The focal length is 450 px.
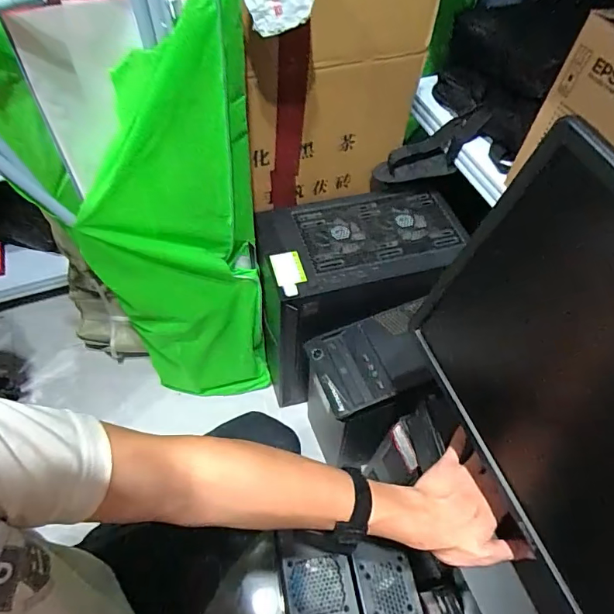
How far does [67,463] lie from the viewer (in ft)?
1.058

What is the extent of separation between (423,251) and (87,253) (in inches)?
22.82

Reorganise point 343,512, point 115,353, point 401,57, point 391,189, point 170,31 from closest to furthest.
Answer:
1. point 343,512
2. point 170,31
3. point 401,57
4. point 391,189
5. point 115,353

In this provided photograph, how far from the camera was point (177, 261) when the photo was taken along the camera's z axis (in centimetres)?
80.0

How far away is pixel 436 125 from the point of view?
0.879 meters

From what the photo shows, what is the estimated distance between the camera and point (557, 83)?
0.624 m

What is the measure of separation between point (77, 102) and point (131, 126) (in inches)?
2.73

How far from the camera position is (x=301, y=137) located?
768mm

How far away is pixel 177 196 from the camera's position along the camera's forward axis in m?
0.711

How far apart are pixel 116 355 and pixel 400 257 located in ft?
2.569

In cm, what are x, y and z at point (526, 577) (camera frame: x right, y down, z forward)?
(25.6, 31.6, 52.5)

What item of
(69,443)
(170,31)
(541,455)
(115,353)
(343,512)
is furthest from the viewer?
(115,353)

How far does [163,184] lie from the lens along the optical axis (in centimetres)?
68.8

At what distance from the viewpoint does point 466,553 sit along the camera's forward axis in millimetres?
489

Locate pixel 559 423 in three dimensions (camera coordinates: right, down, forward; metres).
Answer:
(0.345, 0.159, 0.614)

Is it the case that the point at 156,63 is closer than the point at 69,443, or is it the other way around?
the point at 69,443

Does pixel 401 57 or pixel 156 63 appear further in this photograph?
pixel 401 57

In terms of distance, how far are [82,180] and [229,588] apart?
2.695 ft

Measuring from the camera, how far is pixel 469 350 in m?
0.673

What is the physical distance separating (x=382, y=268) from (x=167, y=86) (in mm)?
438

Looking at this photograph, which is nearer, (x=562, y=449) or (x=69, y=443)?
(x=69, y=443)

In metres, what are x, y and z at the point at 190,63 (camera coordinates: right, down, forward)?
(-0.148, -0.309, 0.568)

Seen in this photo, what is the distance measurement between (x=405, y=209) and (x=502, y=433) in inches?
17.60
